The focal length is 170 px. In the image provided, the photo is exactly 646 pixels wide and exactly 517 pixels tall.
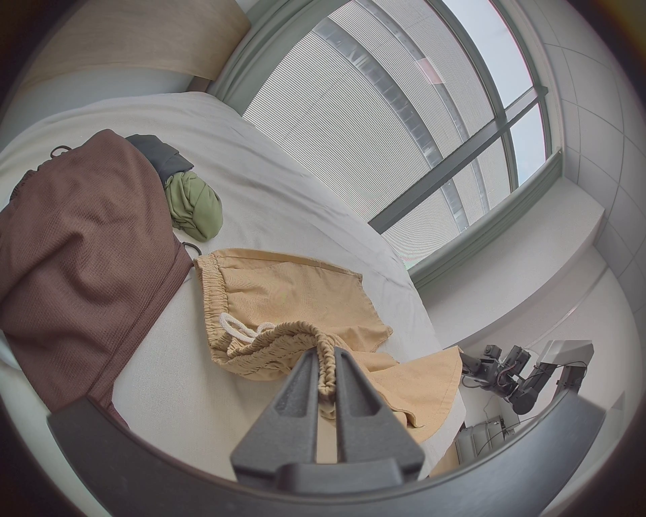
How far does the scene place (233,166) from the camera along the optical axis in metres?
0.419

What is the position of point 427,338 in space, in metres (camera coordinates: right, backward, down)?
(0.554, -0.798, 0.422)

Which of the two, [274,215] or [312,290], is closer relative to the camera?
[312,290]

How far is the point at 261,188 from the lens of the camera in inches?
18.15

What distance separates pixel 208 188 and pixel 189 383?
0.966 ft

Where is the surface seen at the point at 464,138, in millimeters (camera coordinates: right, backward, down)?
(1207, -1045, -1030)

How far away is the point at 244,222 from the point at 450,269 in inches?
85.10

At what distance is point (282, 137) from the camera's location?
99.1 centimetres

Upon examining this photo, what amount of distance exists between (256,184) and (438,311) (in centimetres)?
211.7

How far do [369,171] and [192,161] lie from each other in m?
1.226

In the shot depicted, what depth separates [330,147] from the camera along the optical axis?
1.084 m

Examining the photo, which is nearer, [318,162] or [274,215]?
[274,215]

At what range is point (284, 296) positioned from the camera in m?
0.270

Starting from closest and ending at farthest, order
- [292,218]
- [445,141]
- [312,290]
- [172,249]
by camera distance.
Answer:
[172,249] → [312,290] → [292,218] → [445,141]

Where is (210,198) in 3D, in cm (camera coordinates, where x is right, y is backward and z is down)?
(-18.9, -25.3, -10.2)

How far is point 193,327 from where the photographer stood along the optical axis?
0.173 meters

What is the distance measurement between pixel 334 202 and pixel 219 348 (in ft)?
3.095

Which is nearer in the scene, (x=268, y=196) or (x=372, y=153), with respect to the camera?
(x=268, y=196)

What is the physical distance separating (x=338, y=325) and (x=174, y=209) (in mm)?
364

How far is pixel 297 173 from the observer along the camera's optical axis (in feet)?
2.626

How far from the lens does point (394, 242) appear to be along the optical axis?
1.618m

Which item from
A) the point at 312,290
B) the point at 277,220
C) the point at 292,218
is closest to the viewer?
the point at 312,290

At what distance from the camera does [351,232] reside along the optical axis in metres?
0.852
